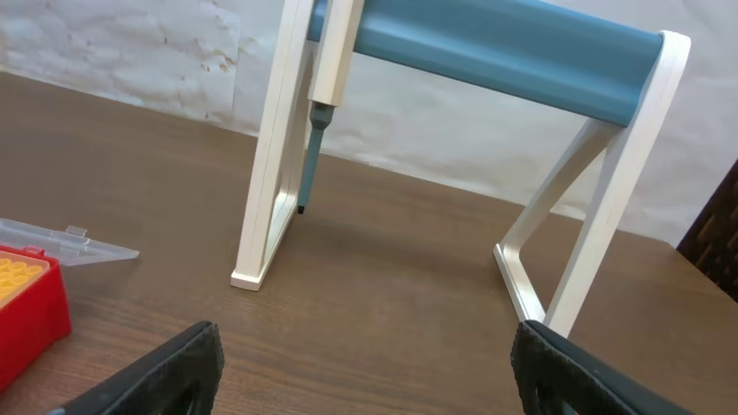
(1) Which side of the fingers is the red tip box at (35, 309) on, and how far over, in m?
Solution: Lining my fingers up with the red tip box at (35, 309) takes a sideways move of 0.202 m to the left.
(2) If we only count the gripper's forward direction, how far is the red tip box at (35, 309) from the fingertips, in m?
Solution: To be level with the red tip box at (35, 309), the gripper must still advance 0.093 m.
